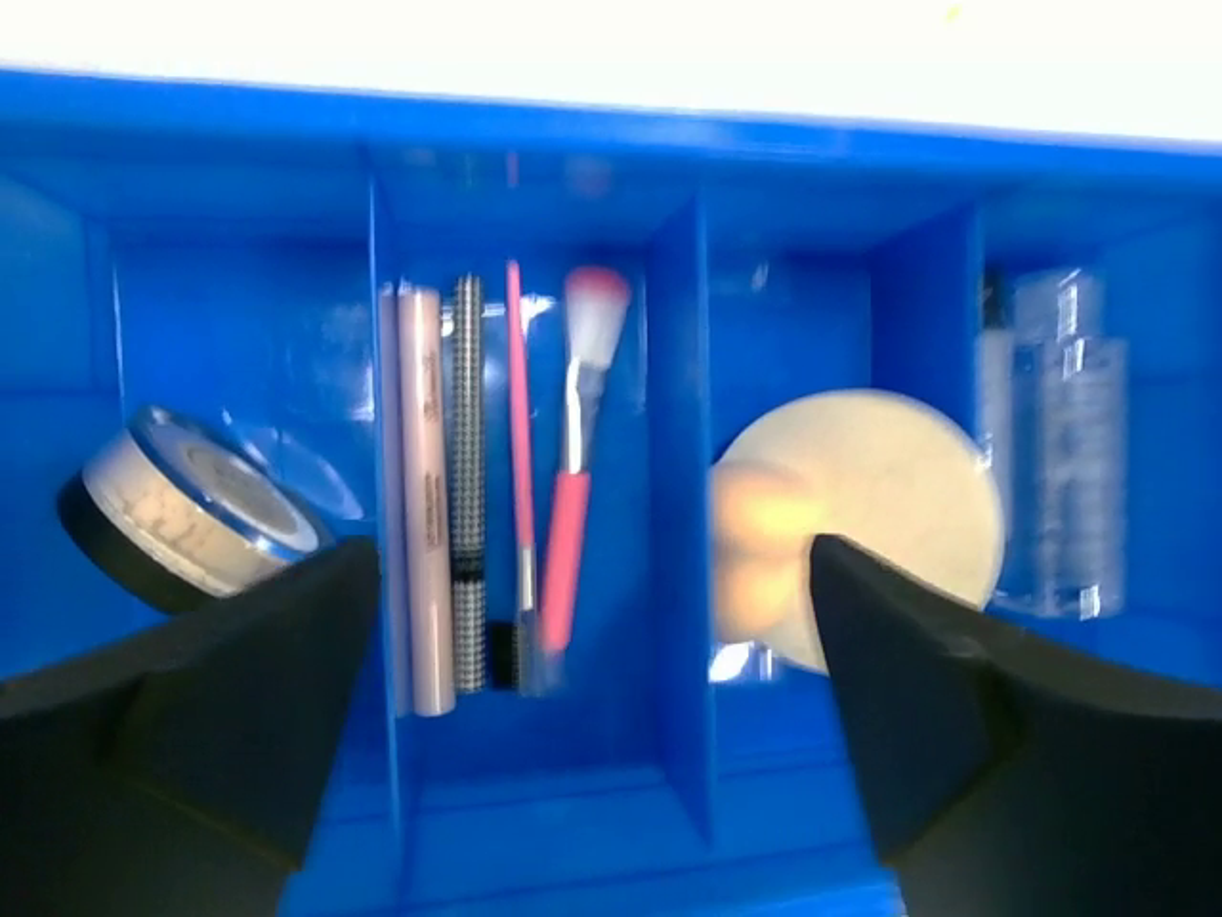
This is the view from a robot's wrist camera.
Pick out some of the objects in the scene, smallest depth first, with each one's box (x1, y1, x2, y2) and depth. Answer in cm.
- blue plastic organizer tray: [0, 73, 1222, 917]; 20.9 cm
- black patterned pen: [451, 275, 487, 693]; 21.2 cm
- pink makeup brush: [542, 267, 630, 676]; 22.2 cm
- thin pink brush: [506, 260, 542, 695]; 22.8 cm
- clear plastic bottle: [997, 267, 1127, 619]; 23.2 cm

